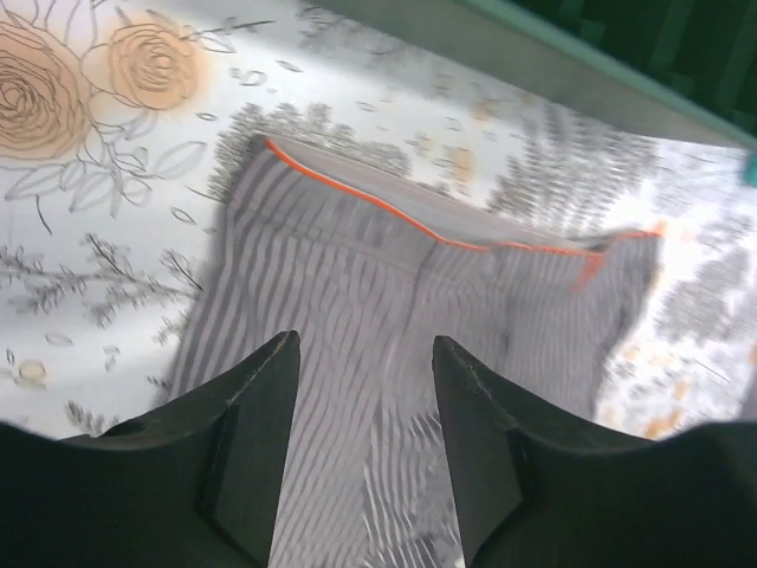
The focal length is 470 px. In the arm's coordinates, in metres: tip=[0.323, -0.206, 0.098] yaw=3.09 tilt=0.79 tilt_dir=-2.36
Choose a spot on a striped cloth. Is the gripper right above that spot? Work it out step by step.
Striped cloth: at (322, 263)
Going straight down, the gripper lands at: (279, 287)
Error right in the image ≈ 0.021 m
Error up in the image ≈ 0.008 m
Image right, in the arm's axes = (cos(yaw), sin(yaw)) = (cos(3.09), sin(3.09)) = (-0.999, 0.052)
Image up, in the arm's axes = (-sin(yaw), cos(yaw)) = (-0.052, -0.999)
Move = error right · image right + error up · image up = 0.021 · (-0.999, 0.052) + 0.008 · (-0.052, -0.999) = (-0.021, -0.007) m
Target = tip + move = (0.323, -0.206) + (-0.021, -0.007) = (0.302, -0.213) m
Length of the move = √((-0.021)² + (-0.007)²) = 0.022 m
Lined up (within 0.02 m)? 0.022 ≥ 0.02, so no
